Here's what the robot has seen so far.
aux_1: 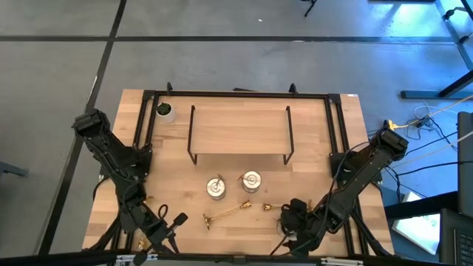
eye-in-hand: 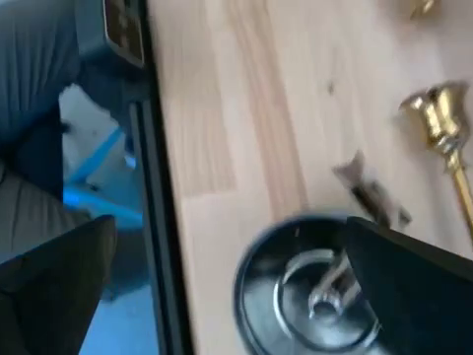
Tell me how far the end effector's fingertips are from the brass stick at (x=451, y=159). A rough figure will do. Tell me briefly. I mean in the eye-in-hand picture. Measured at the fingertips, my distance to the brass stick at (x=451, y=159) is 5 inches.
